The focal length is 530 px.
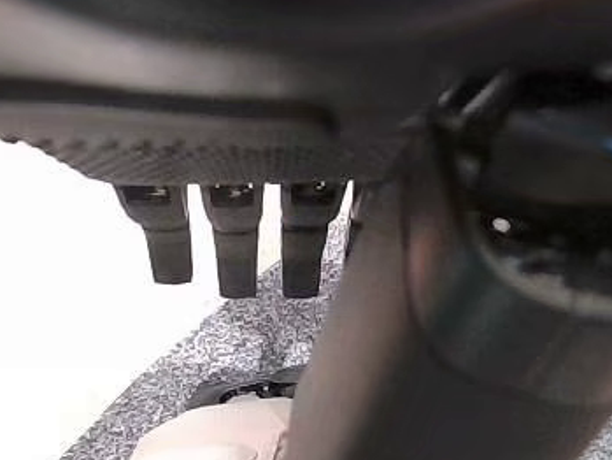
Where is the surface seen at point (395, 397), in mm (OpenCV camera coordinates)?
(11, 20, 63)

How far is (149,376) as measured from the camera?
1.667ft

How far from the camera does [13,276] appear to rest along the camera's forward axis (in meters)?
0.526

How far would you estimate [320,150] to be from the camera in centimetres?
6.9

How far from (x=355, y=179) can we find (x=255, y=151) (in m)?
0.015

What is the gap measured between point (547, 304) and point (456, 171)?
16mm

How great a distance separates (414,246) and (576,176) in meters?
0.016

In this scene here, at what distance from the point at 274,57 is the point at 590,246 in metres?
0.036

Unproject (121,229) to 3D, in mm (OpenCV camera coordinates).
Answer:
(-195, -1, 551)

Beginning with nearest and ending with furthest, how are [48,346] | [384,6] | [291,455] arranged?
[384,6]
[291,455]
[48,346]

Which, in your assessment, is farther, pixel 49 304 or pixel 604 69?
pixel 49 304

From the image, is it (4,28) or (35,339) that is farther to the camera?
(35,339)

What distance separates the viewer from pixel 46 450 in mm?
476

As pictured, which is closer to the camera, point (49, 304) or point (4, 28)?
point (4, 28)

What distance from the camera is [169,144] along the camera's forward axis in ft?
0.233

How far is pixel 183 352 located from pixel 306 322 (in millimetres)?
130

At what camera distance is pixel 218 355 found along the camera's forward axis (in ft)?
1.712

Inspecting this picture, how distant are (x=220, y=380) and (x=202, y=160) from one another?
18.58 inches

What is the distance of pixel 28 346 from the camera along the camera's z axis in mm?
505

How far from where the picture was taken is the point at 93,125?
6.4 centimetres

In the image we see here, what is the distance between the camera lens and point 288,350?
1.739 feet

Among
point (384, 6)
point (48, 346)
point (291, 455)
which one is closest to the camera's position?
point (384, 6)

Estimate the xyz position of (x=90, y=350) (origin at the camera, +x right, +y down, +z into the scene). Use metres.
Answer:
(-0.220, 0.121, 0.510)
